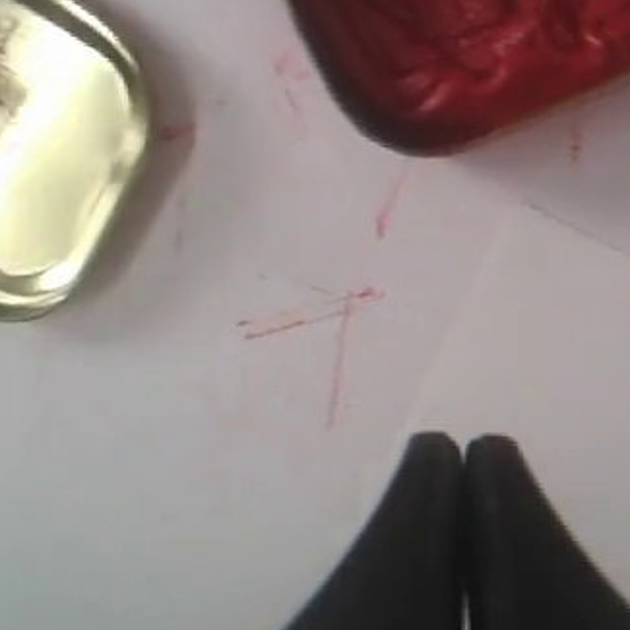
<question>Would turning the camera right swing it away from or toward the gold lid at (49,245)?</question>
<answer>Away from.</answer>
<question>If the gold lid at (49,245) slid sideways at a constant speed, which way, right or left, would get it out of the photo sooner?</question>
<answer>Left.</answer>
